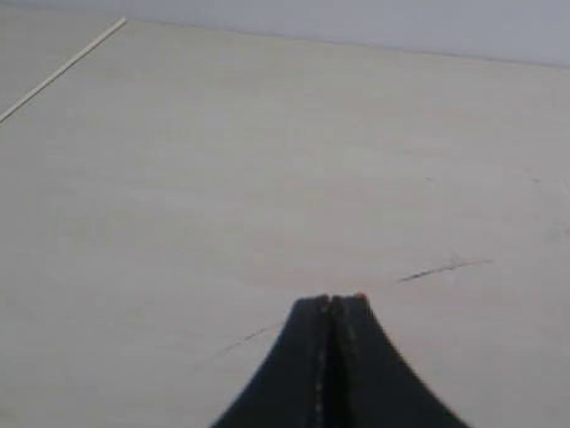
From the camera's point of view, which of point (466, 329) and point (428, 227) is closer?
point (466, 329)

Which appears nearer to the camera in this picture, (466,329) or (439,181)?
(466,329)

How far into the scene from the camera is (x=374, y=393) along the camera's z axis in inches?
3.22

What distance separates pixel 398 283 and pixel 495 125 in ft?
0.76

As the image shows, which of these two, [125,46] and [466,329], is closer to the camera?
[466,329]

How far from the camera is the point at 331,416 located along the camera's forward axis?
99 mm

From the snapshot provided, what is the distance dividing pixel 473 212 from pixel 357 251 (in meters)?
0.10

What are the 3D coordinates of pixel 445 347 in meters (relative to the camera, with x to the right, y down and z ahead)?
(0.089, 0.074, 0.338)

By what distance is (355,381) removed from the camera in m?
0.09

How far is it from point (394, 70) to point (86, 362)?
432mm

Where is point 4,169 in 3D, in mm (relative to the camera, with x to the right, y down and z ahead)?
(-210, -34, 474)

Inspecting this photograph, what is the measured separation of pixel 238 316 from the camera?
35.6 centimetres

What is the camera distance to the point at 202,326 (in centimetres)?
35.1

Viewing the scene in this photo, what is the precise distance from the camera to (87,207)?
43.6 cm

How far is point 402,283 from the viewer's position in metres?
0.38

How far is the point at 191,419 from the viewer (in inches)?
12.00

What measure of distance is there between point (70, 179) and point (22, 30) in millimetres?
316

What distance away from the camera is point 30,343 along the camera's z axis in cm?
34.2

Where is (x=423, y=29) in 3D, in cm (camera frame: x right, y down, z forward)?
(15.1, -20.2, 65.0)

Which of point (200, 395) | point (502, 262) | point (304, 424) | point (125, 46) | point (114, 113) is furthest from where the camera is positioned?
point (125, 46)

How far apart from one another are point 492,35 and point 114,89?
15.50 inches

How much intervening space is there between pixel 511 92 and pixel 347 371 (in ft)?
1.84

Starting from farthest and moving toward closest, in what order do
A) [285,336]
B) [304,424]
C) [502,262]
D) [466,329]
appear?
[502,262] > [466,329] > [285,336] > [304,424]
